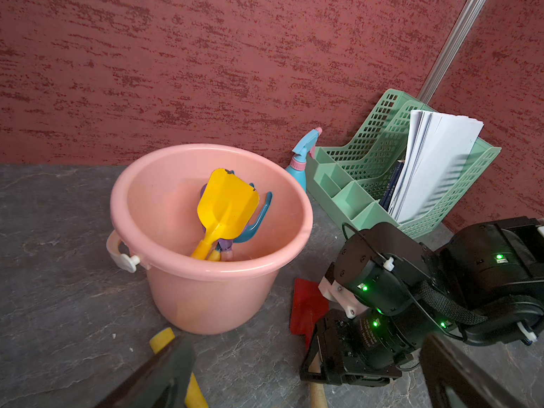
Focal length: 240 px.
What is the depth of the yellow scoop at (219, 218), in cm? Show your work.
Real span: about 6.9 cm
Edge pixels: (198, 208), (242, 230)
Apparent span = sqrt((242 - 198)^2 + (230 - 208)^2) = 49 px
Depth = focal length * real span / apparent span = 240 * 6.9 / 49 = 33.8 cm
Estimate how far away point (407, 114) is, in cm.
70.6
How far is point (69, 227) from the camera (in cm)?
38.4
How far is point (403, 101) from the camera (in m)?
0.76
